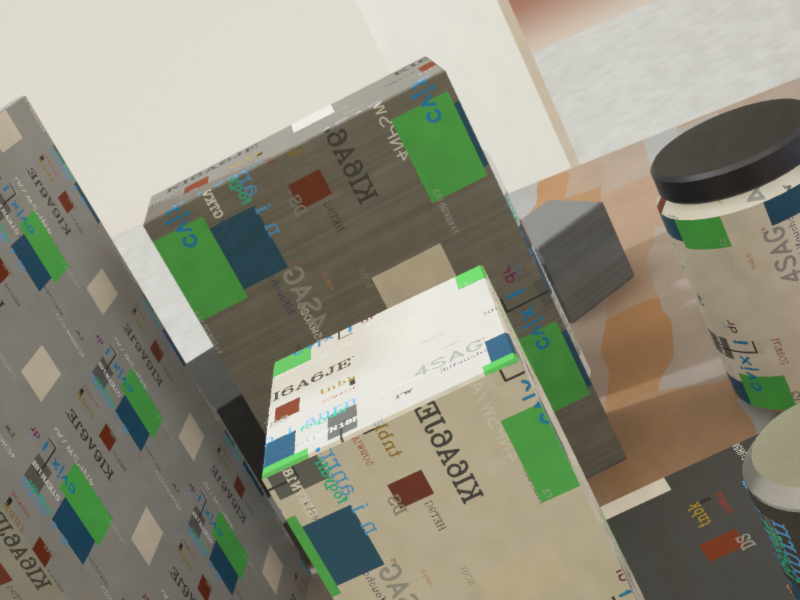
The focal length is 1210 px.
Prompt: nearer the camera? the spot at pixel 451,225 or the cube at 578,253
Use a full sentence.
Response: Of the spot at pixel 451,225 and the cube at 578,253, the lower depth value goes to the spot at pixel 451,225.

Prompt: nearer the camera? the spot at pixel 559,477 or the spot at pixel 759,112
Use a full sentence.
Response: Of the spot at pixel 559,477 and the spot at pixel 759,112, the lower depth value goes to the spot at pixel 559,477.

Prompt: What's the depth of the spot at pixel 239,276 in this frame? No need to be exact. Use a full sentence.
Response: The distance between the lens and the spot at pixel 239,276 is 0.57 m.

Prompt: From this vantage point, how far off is the spot at pixel 722,553? No need to be exact. Use a full sentence.
Response: The z-distance from the camera to the spot at pixel 722,553 is 0.51 m.

